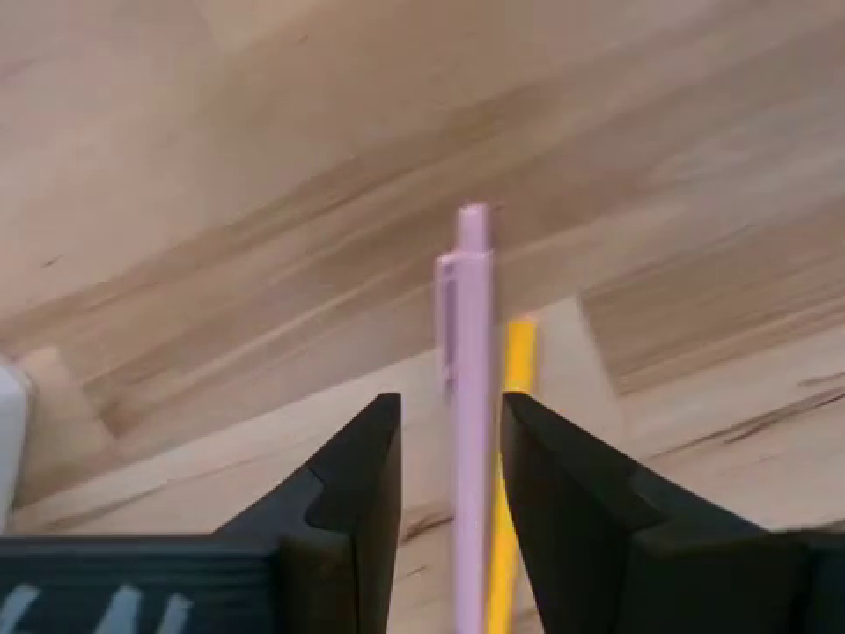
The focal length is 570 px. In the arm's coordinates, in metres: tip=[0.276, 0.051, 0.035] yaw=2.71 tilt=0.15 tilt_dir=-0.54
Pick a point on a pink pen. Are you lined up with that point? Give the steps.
Pink pen: pixel (463, 423)
Spot straight below the gripper: (467, 334)
Offset right in the image ≈ 0.000 m
Offset up in the image ≈ -0.026 m
Image right, in the arm's axes = (cos(yaw), sin(yaw)) = (cos(2.71), sin(2.71)) = (-0.908, 0.418)
Image up, in the arm's axes = (-sin(yaw), cos(yaw)) = (-0.418, -0.908)
Move = offset right * image right + offset up * image up = 0.000 * (-0.908, 0.418) + (-0.026) * (-0.418, -0.908) = (0.011, 0.024) m
New position = tip + move = (0.276, 0.051) + (0.011, 0.024) = (0.287, 0.075) m
Length of the move = sqrt(0.011^2 + 0.024^2) = 0.026 m
Lined up (within 0.02 m)? 0.026 >= 0.02, so no
